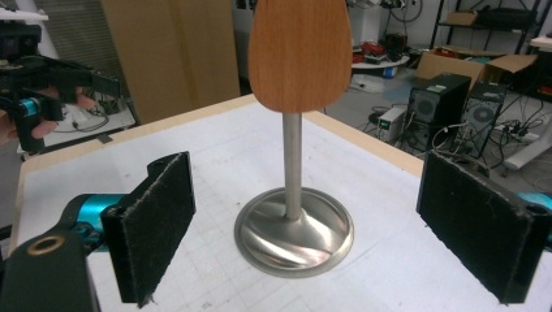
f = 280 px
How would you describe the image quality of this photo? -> Evenly lit but slightly soft and grainy
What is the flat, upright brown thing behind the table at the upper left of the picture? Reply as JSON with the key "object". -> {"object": "large sheet of cardboard"}
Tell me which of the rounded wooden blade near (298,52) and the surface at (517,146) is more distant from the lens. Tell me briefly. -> The surface at (517,146).
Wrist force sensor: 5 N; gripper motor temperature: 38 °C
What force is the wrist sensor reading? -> The wrist force sensor is reading 5 N.
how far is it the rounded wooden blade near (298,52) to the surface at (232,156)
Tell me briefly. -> About 33.0 cm apart.
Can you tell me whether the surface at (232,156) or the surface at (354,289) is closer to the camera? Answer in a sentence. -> The surface at (354,289) is the nearer one.
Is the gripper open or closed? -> The gripper is open, with its two jaws spread wide apart.
